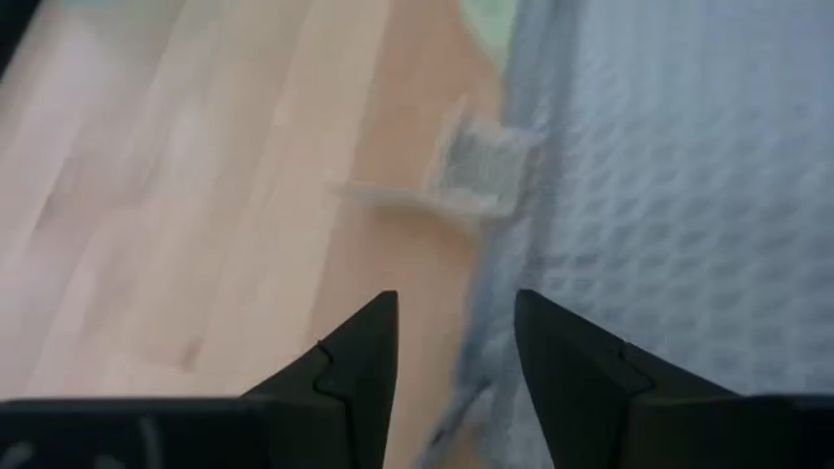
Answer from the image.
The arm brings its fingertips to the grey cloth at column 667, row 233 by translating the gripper 5.6 centimeters to the right, 1.8 centimeters up and 1.0 centimeters forward.
